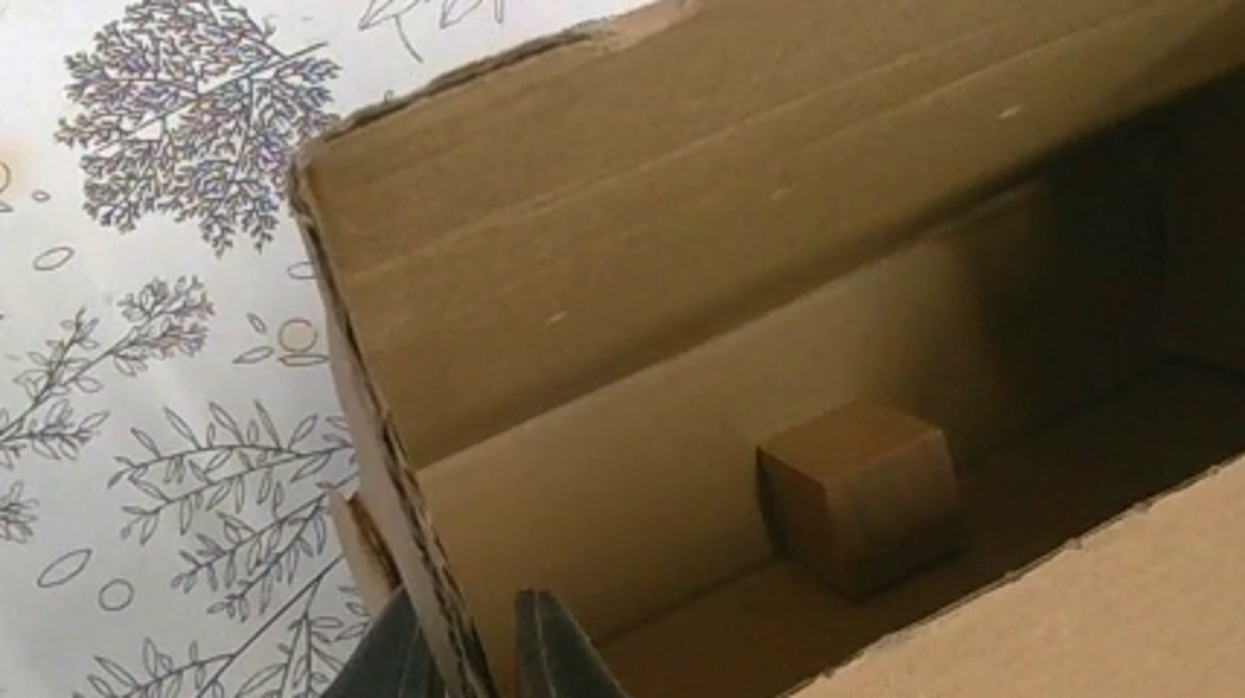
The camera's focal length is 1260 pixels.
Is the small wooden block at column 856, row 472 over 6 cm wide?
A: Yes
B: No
B
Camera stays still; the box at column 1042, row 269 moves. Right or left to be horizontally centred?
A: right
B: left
B
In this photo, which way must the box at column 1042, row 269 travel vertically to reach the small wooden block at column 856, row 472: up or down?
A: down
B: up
A
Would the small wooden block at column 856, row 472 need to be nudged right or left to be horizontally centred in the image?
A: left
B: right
A
